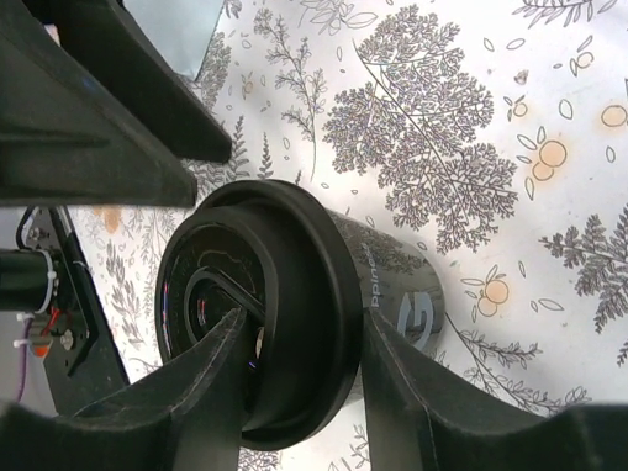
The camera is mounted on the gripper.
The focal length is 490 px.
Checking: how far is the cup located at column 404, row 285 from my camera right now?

7 inches

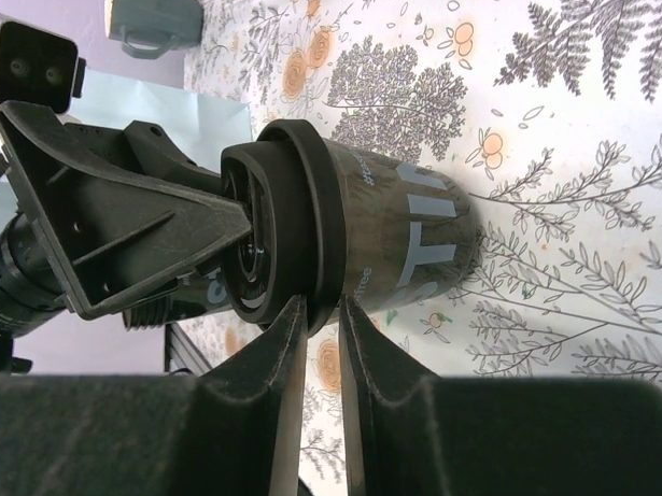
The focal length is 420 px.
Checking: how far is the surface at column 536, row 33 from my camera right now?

7 inches

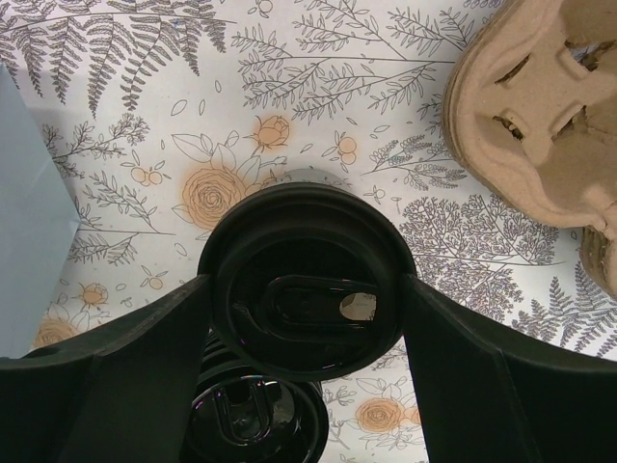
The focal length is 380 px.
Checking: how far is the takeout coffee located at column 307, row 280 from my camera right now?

6 inches

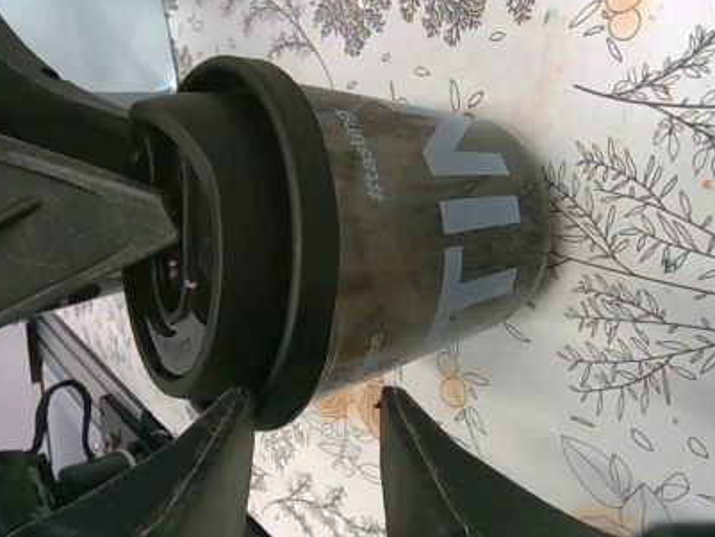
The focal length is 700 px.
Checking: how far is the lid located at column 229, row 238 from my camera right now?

5 inches

